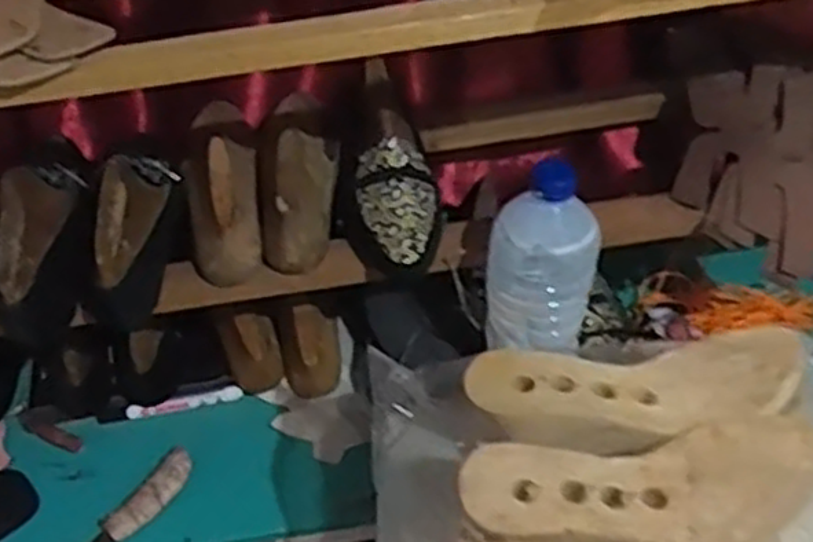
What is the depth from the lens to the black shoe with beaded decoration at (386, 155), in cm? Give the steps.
Opposite edges: (366, 60), (410, 278)
Physical size across the line of sight ≈ 20.3 cm
Size in pixels = √((410 - 366)² + (278 - 60)²) = 222 px
Focal length ≈ 920 px
Depth = focal length × physical size / size in pixels = 920 × 20.3 / 222 = 84.1 cm
